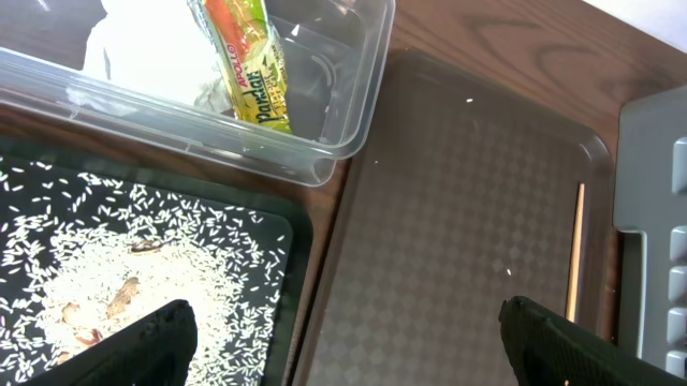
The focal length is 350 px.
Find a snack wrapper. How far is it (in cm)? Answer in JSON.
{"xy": [232, 20], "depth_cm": 25.6}
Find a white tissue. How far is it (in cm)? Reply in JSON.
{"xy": [151, 53], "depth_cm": 27.2}
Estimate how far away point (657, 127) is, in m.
0.389
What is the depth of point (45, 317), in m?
0.241
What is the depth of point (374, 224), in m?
0.320
